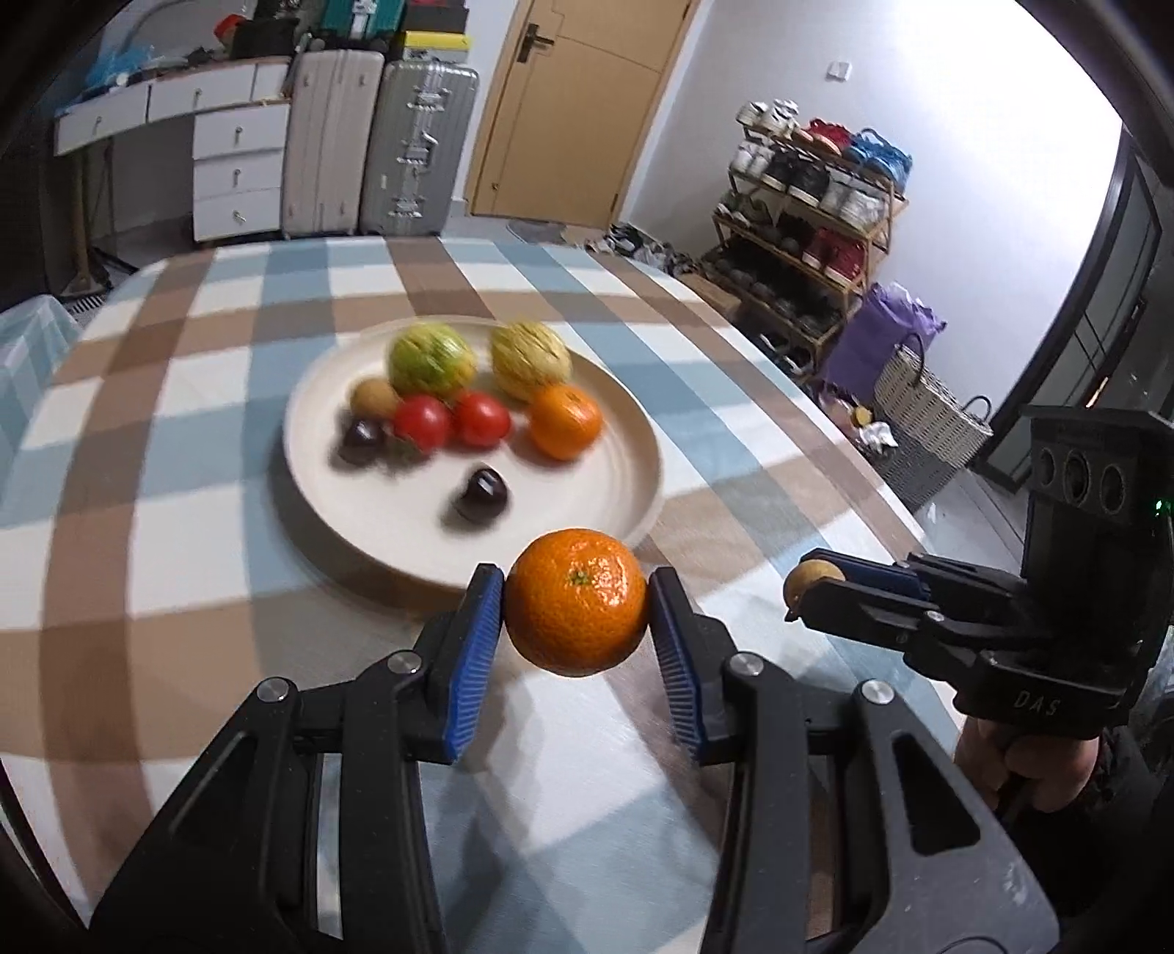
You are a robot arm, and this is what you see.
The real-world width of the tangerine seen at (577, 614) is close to 38 mm.
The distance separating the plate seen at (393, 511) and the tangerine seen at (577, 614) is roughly 127 mm.
